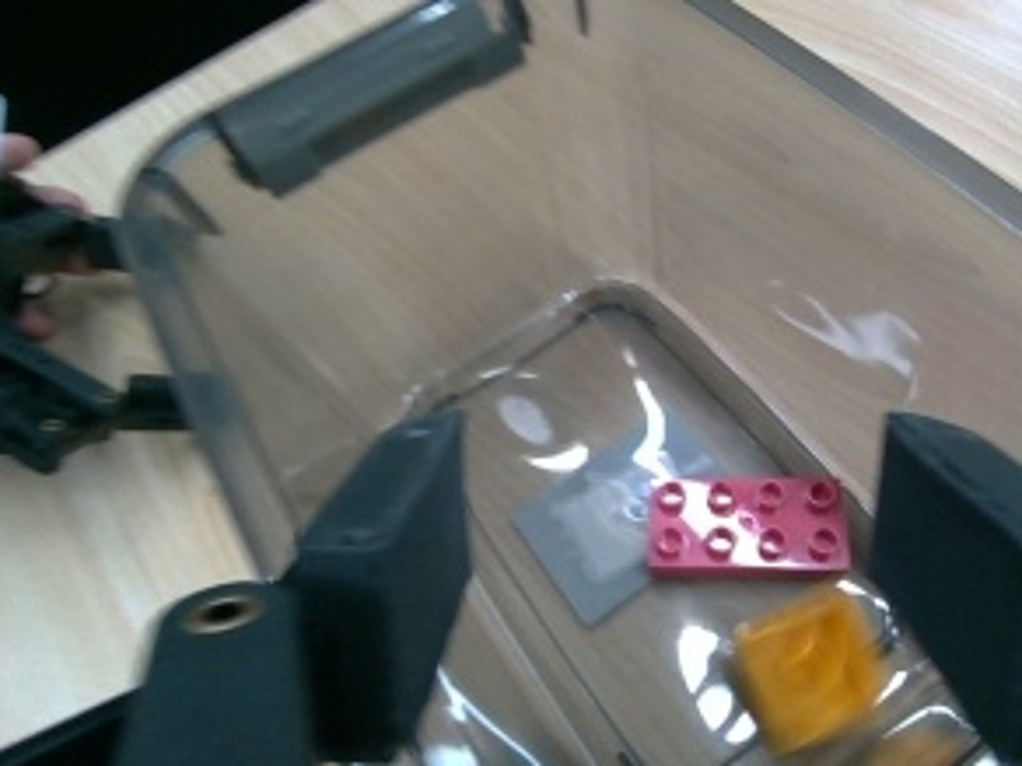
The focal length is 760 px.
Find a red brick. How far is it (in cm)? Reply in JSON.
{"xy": [747, 526], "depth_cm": 24.5}
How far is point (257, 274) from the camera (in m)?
0.23
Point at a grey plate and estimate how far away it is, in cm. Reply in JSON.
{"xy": [600, 540], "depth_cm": 26.3}
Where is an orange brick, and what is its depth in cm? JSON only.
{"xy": [810, 666], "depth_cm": 22.1}
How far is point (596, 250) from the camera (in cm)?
31.6
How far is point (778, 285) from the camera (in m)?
0.25
